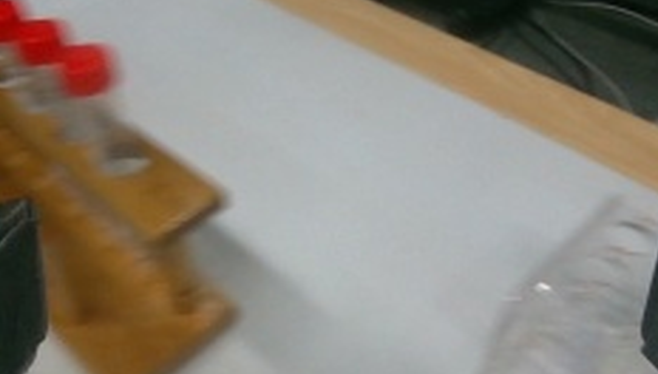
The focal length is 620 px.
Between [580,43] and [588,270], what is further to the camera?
[580,43]

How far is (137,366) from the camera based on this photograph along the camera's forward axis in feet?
0.839

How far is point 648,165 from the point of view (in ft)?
1.398

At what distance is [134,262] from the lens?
29.5cm

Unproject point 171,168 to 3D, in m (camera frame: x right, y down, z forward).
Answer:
(-0.063, -0.007, 0.243)

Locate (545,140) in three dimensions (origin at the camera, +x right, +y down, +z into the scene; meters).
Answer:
(0.138, -0.030, 0.408)

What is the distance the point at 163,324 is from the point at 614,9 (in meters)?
1.936

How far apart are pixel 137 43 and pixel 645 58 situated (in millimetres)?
1583

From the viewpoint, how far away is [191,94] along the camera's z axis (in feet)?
1.406

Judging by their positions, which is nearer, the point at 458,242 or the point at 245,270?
the point at 245,270

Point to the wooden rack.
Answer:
(63, 199)

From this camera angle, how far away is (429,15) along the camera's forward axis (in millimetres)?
1649

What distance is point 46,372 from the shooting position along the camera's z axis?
0.877ft

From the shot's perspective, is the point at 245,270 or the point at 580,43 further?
the point at 580,43

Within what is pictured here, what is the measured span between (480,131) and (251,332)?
0.210 metres

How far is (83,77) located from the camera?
0.694 ft

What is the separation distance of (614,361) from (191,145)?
0.876 feet

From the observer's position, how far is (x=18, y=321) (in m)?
0.076
